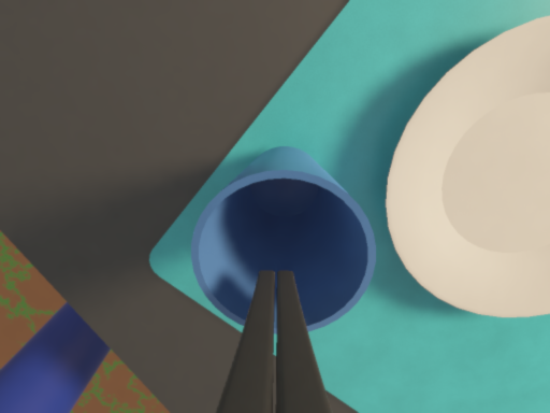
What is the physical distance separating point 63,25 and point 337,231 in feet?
0.650

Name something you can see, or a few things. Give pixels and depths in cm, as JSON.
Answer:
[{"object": "cup", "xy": [284, 239], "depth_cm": 21.1}, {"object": "plate", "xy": [480, 180], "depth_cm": 22.4}]

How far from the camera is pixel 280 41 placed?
0.671 ft

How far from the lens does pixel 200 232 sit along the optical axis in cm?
13.3

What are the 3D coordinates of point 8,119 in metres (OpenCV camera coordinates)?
(-0.172, -0.056, 0.225)

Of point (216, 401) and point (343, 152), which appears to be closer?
point (343, 152)

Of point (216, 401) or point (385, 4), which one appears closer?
point (385, 4)

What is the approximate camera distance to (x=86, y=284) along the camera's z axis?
0.267 meters

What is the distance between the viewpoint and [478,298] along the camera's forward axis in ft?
0.780

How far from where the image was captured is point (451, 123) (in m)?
0.207

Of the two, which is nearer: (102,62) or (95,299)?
(102,62)

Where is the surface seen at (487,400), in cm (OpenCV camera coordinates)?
(17.8, 16.3, 29.3)

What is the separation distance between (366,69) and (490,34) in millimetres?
70

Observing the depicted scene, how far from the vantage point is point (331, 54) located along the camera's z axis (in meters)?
0.205

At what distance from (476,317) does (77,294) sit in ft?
1.004

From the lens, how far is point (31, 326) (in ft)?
3.488

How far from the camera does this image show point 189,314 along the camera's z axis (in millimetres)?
274

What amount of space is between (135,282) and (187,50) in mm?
170
